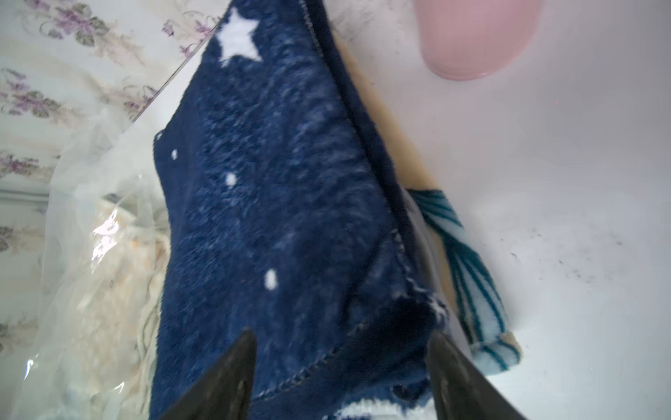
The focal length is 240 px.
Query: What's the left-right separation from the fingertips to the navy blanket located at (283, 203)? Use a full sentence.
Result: The side-to-side move that centers the gripper on the navy blanket located at (283, 203) is 3.6 cm left.
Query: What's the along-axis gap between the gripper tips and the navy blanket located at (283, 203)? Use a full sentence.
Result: Depth-wise, along the approach, the navy blanket located at (283, 203) lies in front of the fingers by 7.7 cm.
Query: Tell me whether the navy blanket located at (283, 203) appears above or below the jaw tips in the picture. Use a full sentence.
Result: The navy blanket located at (283, 203) appears above the jaw tips in the picture.
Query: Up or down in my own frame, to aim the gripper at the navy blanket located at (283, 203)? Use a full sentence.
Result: For pointing at the navy blanket located at (283, 203), the required vertical shift in gripper coordinates is up.
